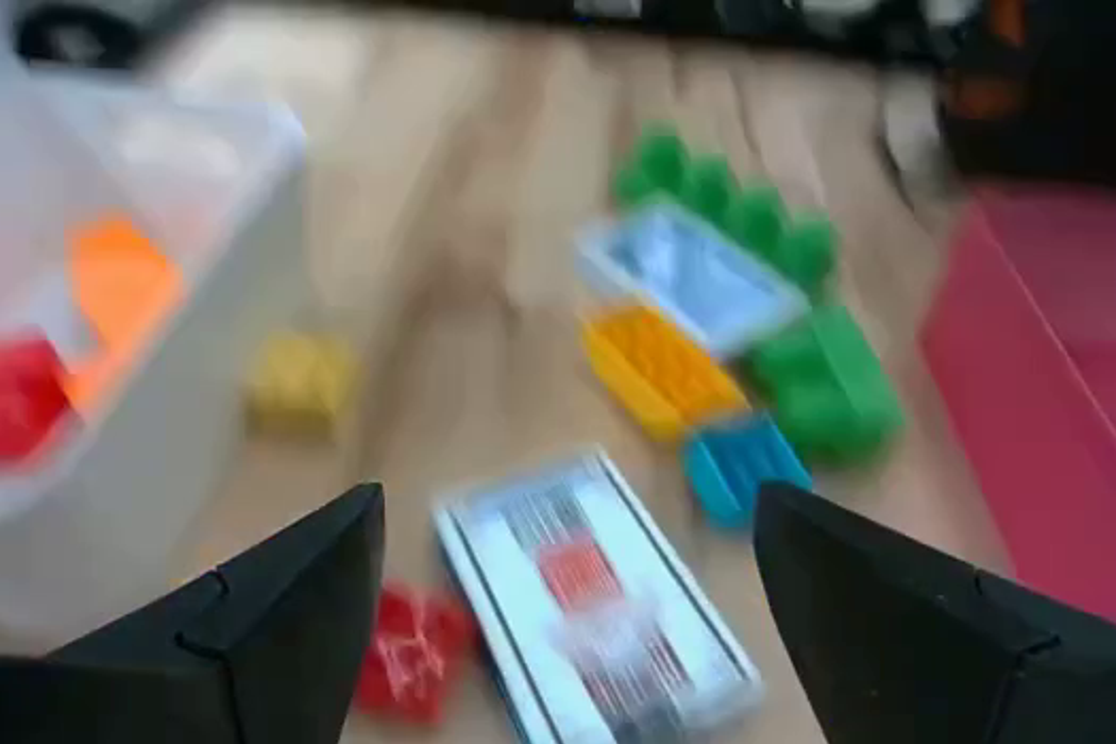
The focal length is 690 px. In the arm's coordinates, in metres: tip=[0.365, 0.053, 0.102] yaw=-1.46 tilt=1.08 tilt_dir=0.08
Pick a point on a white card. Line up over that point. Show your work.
White card: pixel (592, 596)
Spot straight below the gripper: (528, 712)
Gap right in the picture ≈ 0.020 m
Gap up in the picture ≈ 0.033 m
Picture right, in the arm's axes = (cos(yaw), sin(yaw)) = (cos(-1.46), sin(-1.46)) = (0.111, -0.994)
Picture up, in the arm's axes = (-sin(yaw), cos(yaw)) = (0.994, 0.111)
Move = gap right · picture right + gap up · picture up = 0.020 · (0.111, -0.994) + 0.033 · (0.994, 0.111) = (0.035, -0.016) m
Target = tip + move = (0.365, 0.053) + (0.035, -0.016) = (0.400, 0.037) m
Distance to move = √(0.035² + (-0.016)²) = 0.038 m
Lined up to begin with (within 0.02 m)? 0.038 ≥ 0.02, so no
